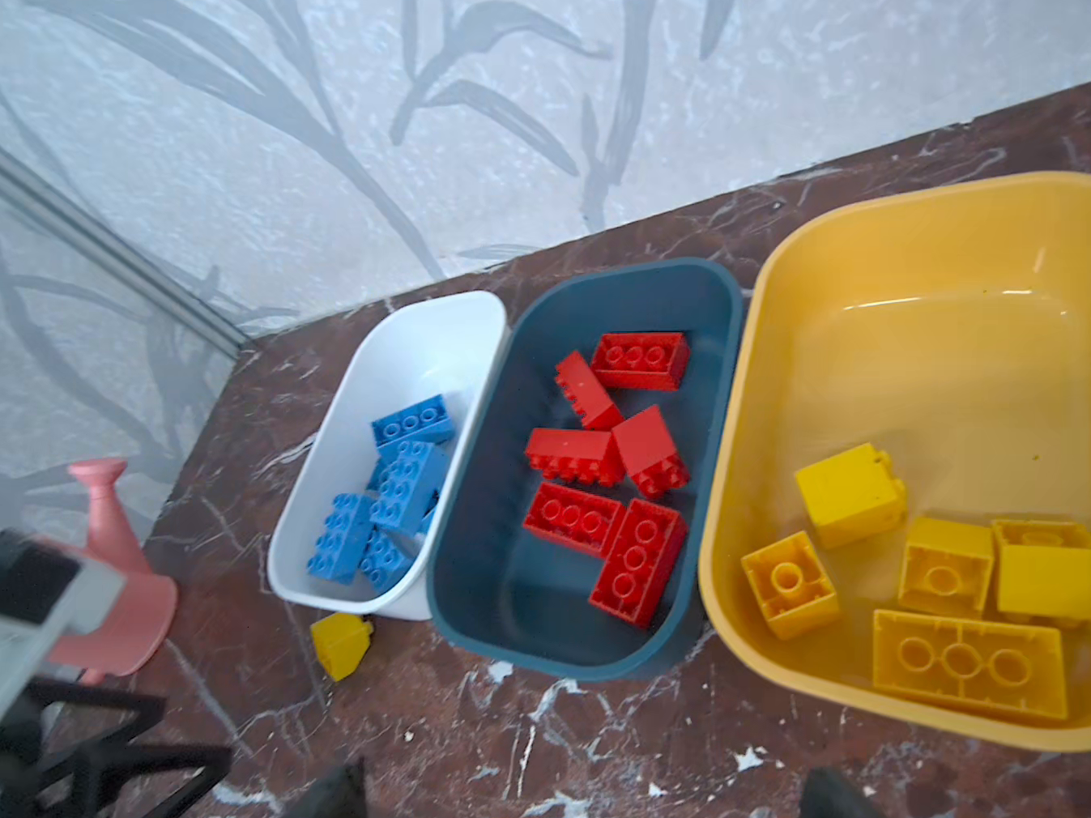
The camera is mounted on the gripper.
Operator: If the wrist turned the camera away from the yellow tub at column 964, row 326, would it be turning left or right?
Robot: left
Operator: Would the yellow brick at column 948, row 552 be right of centre in a horizontally flipped copy of this image?
Robot: no
Operator: Would a gripper nudging the small yellow lego at column 791, row 586 straight to the image's closest side edge push it right or left?
Robot: right
